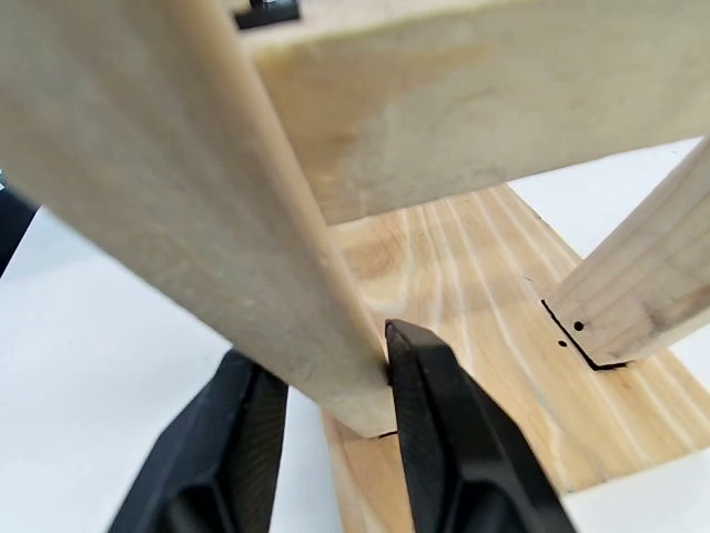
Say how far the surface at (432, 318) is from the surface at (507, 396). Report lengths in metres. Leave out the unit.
0.049
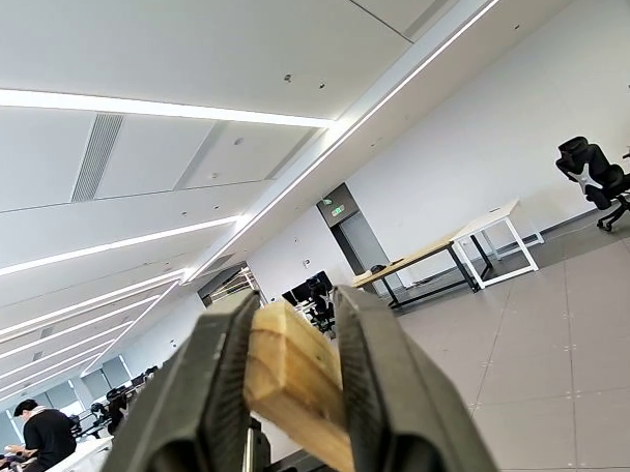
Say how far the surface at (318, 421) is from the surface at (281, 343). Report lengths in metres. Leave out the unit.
0.021
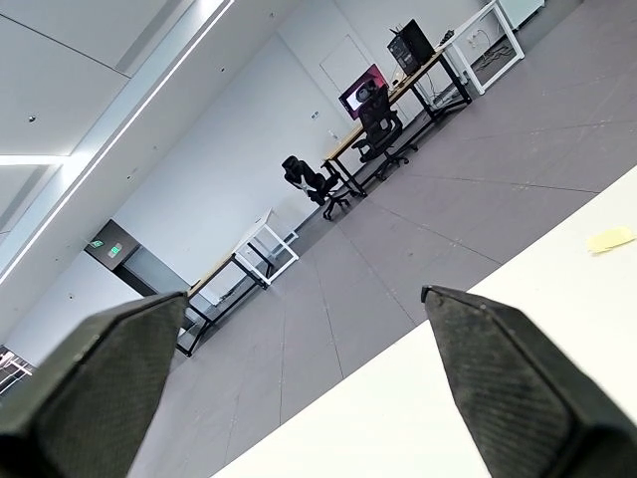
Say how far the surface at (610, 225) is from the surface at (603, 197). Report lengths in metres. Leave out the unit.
0.063
